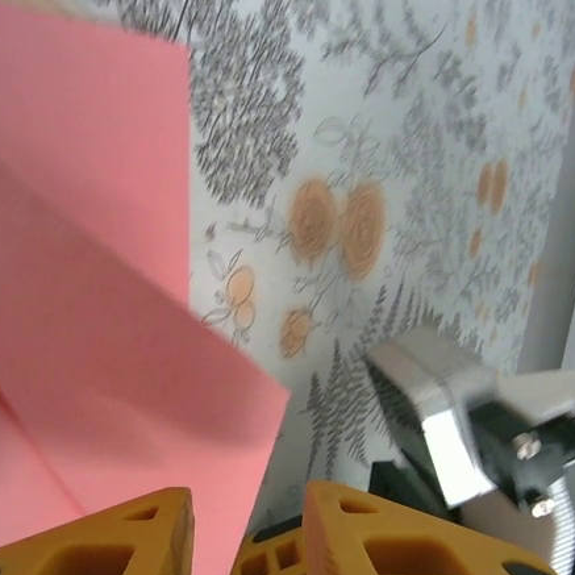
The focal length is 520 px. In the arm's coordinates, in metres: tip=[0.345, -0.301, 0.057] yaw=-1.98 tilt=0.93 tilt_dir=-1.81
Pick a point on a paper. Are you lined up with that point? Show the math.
Paper: at (20, 387)
Where the gripper would land if lowered straight down: (94, 434)
Error right in the picture: about -0.015 m
Error up in the picture: about 0.017 m
Picture right, in the arm's axes = (cos(yaw), sin(yaw)) = (cos(-1.98), sin(-1.98)) = (-0.398, -0.917)
Picture up, in the arm's axes = (-sin(yaw), cos(yaw)) = (0.917, -0.398)
Move = error right * picture right + error up * picture up = -0.015 * (-0.398, -0.917) + 0.017 * (0.917, -0.398) = (0.022, 0.007) m
New position = tip + move = (0.345, -0.301) + (0.022, 0.007) = (0.367, -0.294) m
Length of the move = sqrt(0.022^2 + 0.007^2) = 0.023 m
Lined up (within 0.02 m)? 0.023 >= 0.02, so no
